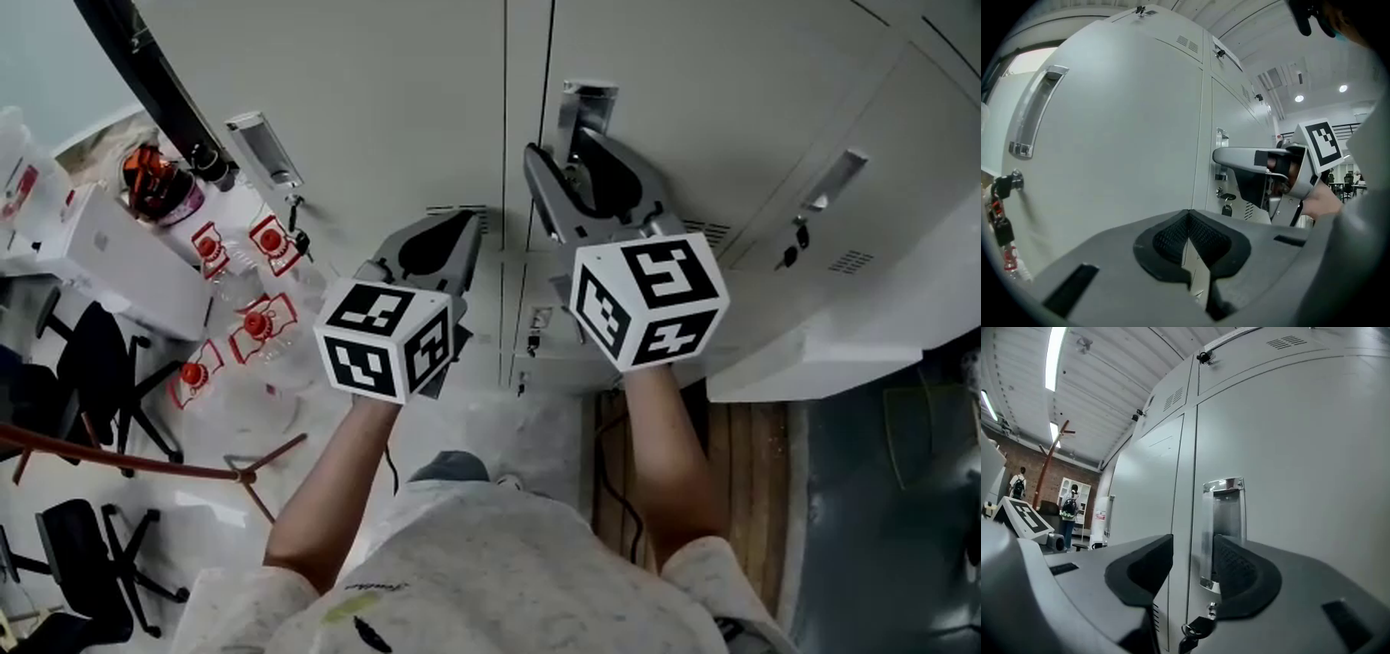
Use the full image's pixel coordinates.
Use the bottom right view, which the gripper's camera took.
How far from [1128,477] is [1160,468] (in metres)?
0.116

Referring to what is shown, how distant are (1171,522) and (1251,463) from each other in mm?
113

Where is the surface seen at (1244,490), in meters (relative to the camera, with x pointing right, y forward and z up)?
(0.051, 0.091, -0.001)

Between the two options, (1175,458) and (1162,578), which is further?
(1175,458)

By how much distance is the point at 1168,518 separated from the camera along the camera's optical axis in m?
0.146

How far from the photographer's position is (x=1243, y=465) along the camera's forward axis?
0.096m

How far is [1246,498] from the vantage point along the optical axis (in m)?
0.089

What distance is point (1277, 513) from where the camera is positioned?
69 mm

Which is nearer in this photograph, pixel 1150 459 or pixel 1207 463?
pixel 1207 463

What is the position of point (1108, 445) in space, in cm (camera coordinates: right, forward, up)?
(-216.3, 265.8, 121.3)

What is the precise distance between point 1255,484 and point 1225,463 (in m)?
0.038

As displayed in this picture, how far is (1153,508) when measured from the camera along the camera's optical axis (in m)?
0.170

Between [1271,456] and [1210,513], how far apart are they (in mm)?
82

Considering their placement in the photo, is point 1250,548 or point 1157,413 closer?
point 1250,548

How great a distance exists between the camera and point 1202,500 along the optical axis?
0.118 m

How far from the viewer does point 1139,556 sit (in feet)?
0.213

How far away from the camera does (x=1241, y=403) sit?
4.23 inches
